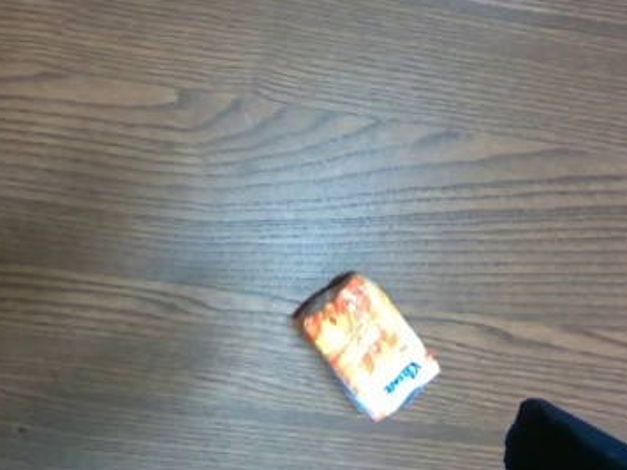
Teleop here, how wide is the small orange packet so I can set the jaws? Answer in meters. Digits only. 0.051
What's the overall length of the small orange packet? Answer in meters. Digits only. 0.082
Give me the depth of the small orange packet. Answer in meters. Digits only. 0.337
